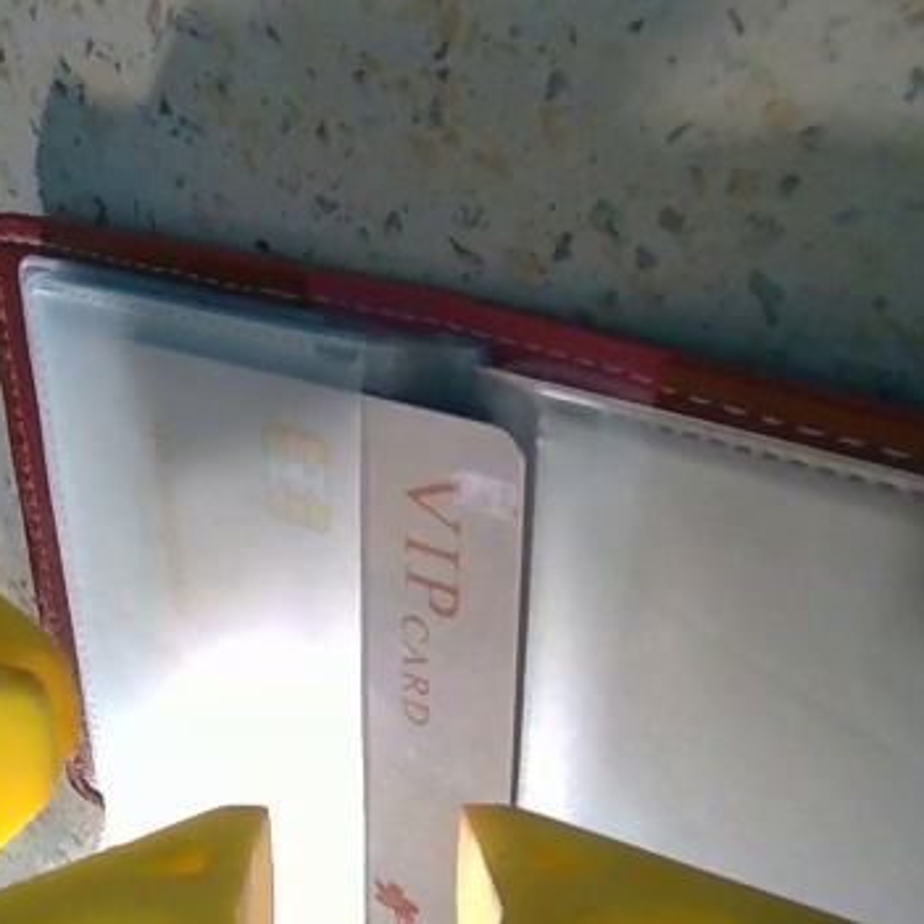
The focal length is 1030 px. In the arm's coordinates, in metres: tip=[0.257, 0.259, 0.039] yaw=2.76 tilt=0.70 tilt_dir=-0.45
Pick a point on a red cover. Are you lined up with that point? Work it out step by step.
Red cover: pixel (920, 443)
Spot straight below the gripper: (489, 745)
Error right in the image ≈ 0.032 m
Error up in the image ≈ 0.040 m
Image right, in the arm's axes = (cos(yaw), sin(yaw)) = (cos(2.76), sin(2.76)) = (-0.928, 0.372)
Image up, in the arm's axes = (-sin(yaw), cos(yaw)) = (-0.372, -0.928)
Move = error right × image right + error up × image up = 0.032 × (-0.928, 0.372) + 0.040 × (-0.372, -0.928) = (-0.045, -0.025) m
Goal = tip + move = (0.257, 0.259) + (-0.045, -0.025) = (0.212, 0.234) m
Length of the move = √((-0.045)² + (-0.025)²) = 0.051 m
Lined up (within 0.02 m)? 0.051 ≥ 0.02, so no
